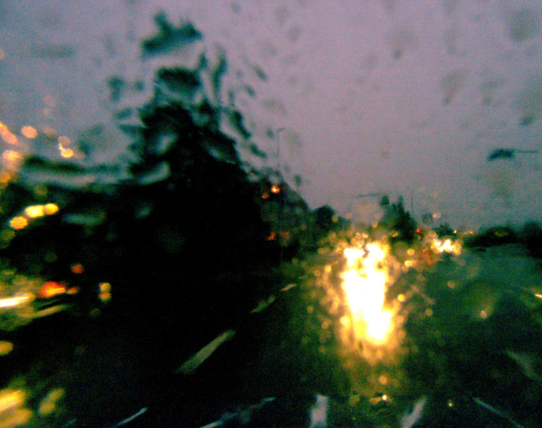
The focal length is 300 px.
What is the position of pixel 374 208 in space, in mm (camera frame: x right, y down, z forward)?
(9637, -533, 26067)

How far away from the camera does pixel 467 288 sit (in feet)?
28.2

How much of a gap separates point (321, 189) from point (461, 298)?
20.7m

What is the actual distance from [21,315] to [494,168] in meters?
18.1

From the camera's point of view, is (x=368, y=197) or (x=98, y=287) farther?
(x=368, y=197)

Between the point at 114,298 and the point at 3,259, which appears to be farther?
the point at 3,259

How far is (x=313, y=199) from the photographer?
2687cm

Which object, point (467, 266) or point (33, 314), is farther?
point (467, 266)

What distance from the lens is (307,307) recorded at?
7.37m

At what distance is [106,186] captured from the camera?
147 ft

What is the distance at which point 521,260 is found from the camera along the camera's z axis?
17861mm

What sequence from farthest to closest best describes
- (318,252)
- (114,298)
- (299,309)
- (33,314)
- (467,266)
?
(318,252) > (467,266) > (114,298) > (299,309) > (33,314)

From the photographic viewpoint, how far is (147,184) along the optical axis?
1739 centimetres

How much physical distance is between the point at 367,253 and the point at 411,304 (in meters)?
10.3

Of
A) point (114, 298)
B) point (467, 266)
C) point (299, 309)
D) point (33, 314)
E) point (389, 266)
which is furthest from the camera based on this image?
point (389, 266)

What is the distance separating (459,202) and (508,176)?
7.53 m

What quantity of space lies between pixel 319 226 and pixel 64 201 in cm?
4379

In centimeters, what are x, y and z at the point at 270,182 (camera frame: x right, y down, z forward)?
(60, -429, 4292)

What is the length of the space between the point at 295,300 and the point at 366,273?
9.77 m

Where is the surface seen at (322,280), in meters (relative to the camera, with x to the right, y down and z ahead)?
(2.42, 2.90, 12.74)

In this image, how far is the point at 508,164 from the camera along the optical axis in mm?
13615

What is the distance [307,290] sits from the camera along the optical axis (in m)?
10.1

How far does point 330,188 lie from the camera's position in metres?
27.2
